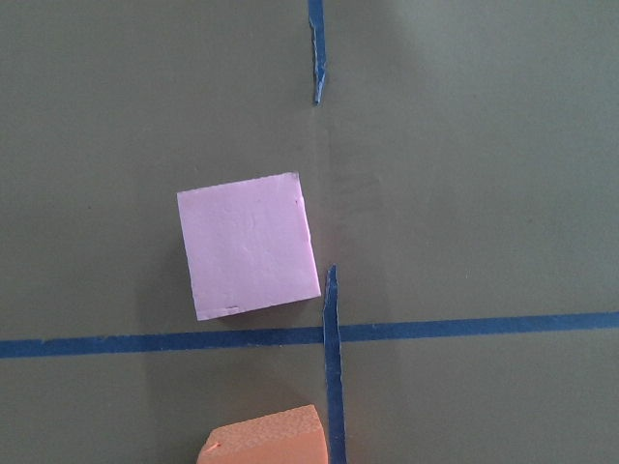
Judge whether point (x=208, y=216) lies more than 10 centimeters away from the camera.

Yes.

Let me check the distance from point (x=253, y=98) to point (x=246, y=449). Measure in cm.

20.5 centimeters.

Say whether point (x=253, y=98) is located less than 20 centimeters from the camera that shot this.

No.

Tell me the distance from the viewpoint to point (x=22, y=338). Measure in cm.

25.7 centimeters.

Which one is more distant from the lens: point (x=246, y=449) or point (x=70, y=283)?

Point (x=70, y=283).

How distant is point (x=157, y=199) from point (x=208, y=216) (cm)?

7.5 centimeters.

Measure point (x=70, y=283) to point (x=22, y=338), straight line. Measure in cm.

4.0 centimeters.

Let me know whether point (x=307, y=366) is farther from the camera than 17 centimeters.

Yes.

